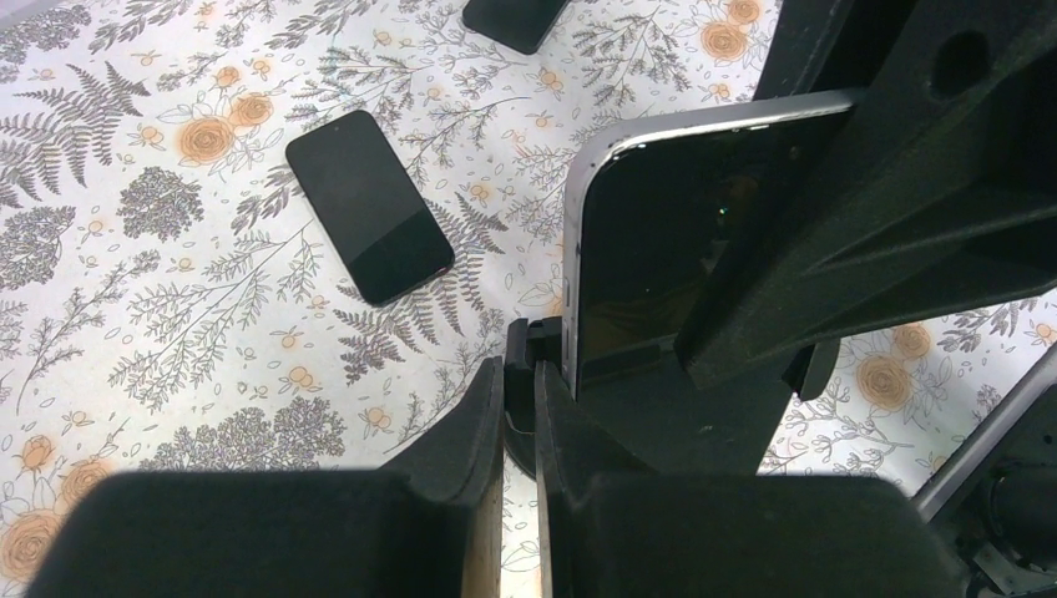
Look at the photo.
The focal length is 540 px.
<question>For a two-finger grasp, how wide is the phone at 375,217?</question>
<answer>2.8 inches</answer>
